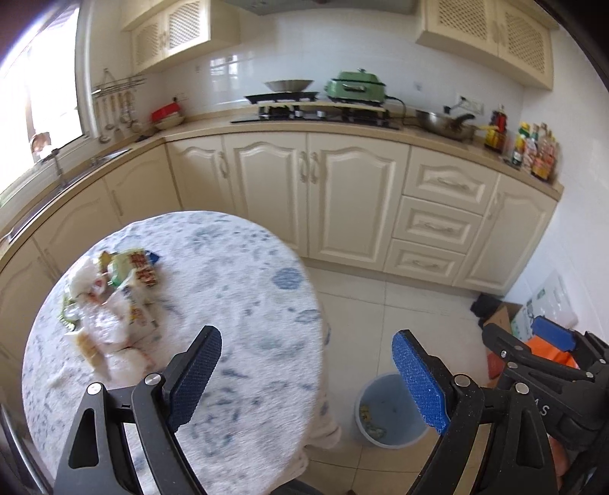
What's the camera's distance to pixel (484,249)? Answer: Roughly 36.4 inches
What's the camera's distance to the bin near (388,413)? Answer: Roughly 27.7 inches
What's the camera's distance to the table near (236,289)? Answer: Roughly 11.9 inches
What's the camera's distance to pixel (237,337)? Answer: Roughly 9.8 inches
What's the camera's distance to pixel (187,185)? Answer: Roughly 44.9 inches
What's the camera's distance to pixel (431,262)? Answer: Roughly 42.4 inches
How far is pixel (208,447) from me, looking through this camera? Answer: Roughly 6.2 inches
